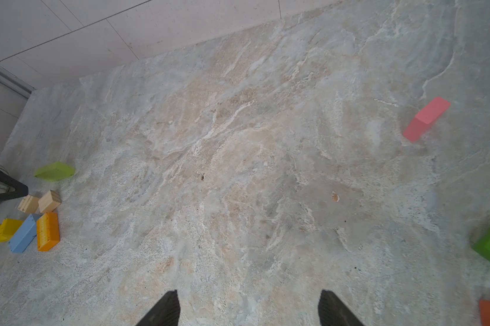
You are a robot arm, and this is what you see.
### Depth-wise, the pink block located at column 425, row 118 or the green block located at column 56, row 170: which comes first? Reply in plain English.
The closer one is the pink block.

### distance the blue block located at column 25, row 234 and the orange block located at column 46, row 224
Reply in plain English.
They're about 5.1 cm apart.

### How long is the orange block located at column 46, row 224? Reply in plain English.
6.2 cm, roughly.

